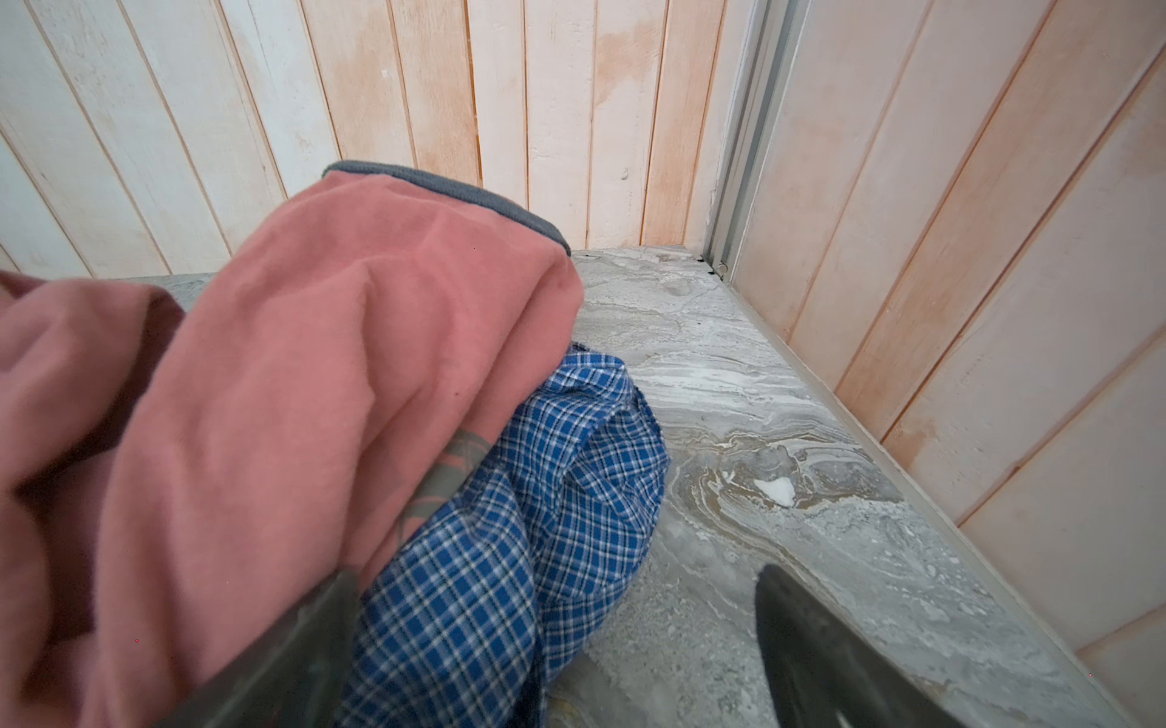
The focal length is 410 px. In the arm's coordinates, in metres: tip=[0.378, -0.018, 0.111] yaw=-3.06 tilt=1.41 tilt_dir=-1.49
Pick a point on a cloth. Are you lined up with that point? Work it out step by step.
Cloth: pixel (554, 480)
Spot straight below the gripper: below the image
Error right in the image ≈ 0.001 m
Error up in the image ≈ 0.043 m
Image right, in the arm's axes = (cos(yaw), sin(yaw)) = (cos(-3.06), sin(-3.06)) = (-0.997, -0.082)
Image up, in the arm's axes = (-sin(yaw), cos(yaw)) = (0.082, -0.997)
Move = error right × image right + error up × image up = 0.001 × (-0.997, -0.082) + 0.043 × (0.082, -0.997) = (0.003, -0.043) m
Goal = tip + move = (0.378, -0.018) + (0.003, -0.043) = (0.381, -0.061) m
Distance to move = √(0.003² + (-0.043)²) = 0.043 m
Lined up (within 0.02 m)? 0.043 ≥ 0.02, so no
